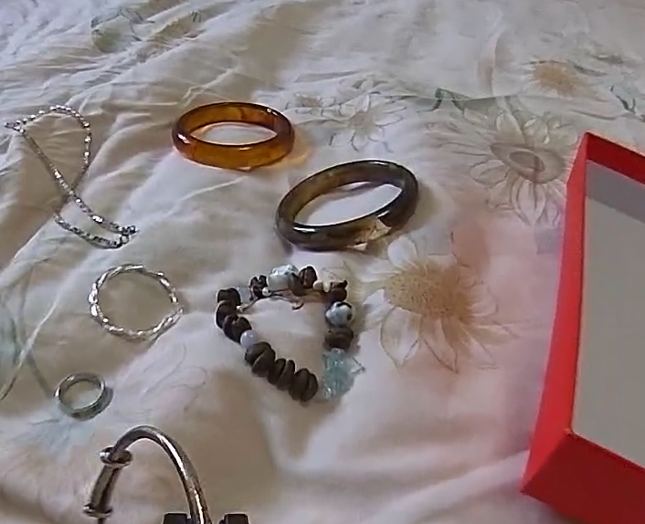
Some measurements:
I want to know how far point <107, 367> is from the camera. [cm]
Approximately 21.5 centimeters.
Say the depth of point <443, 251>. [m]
Approximately 0.261 meters.
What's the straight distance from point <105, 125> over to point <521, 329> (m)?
Approximately 0.284 meters.
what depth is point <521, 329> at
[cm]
Approximately 23.9 centimeters.
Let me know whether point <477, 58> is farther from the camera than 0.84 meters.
No.
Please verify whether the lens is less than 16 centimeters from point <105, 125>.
No.
